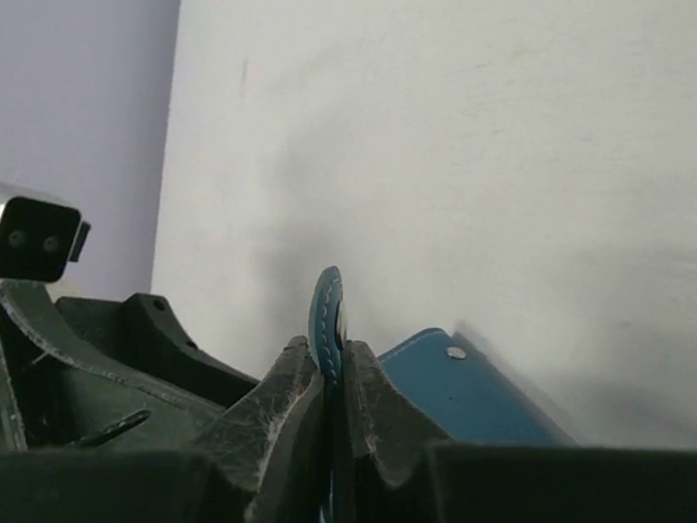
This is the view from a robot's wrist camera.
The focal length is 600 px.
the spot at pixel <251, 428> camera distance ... 3.4 inches
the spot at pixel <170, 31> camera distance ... 29.6 inches
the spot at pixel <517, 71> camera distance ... 8.0 inches
